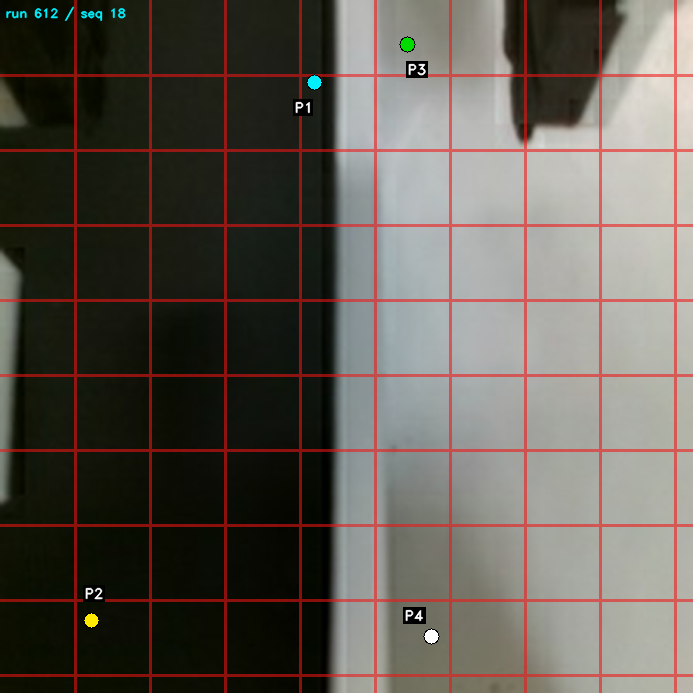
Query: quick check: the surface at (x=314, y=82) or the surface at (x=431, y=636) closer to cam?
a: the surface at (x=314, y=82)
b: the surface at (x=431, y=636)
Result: b
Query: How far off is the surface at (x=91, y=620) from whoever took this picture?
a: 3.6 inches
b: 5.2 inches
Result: a
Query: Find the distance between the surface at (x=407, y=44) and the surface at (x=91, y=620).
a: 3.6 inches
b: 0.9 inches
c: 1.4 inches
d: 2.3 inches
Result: a
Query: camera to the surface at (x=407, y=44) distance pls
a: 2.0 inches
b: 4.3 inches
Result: b
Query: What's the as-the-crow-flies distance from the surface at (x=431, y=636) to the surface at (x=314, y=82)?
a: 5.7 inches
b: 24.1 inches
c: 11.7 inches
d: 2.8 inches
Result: d
